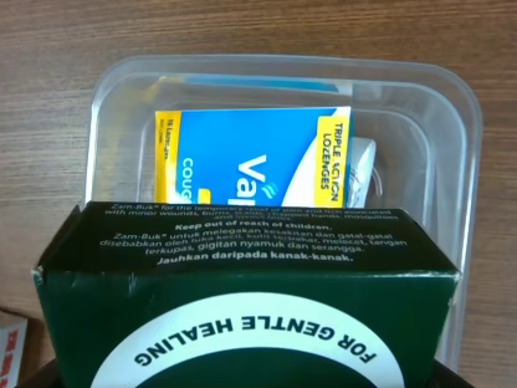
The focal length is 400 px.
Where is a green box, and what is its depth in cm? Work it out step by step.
Location: (242, 316)
Opposite edges: (45, 315), (445, 315)
Size in the image = 445 - 45 = 400 px
Actual size ~ 6.2 cm
Distance from the camera = focal length * actual size / size in the image = 400 * 6.2 / 400 = 6.2 cm
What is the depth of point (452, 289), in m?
0.06
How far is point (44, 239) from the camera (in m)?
0.27
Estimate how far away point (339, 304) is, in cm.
6.2
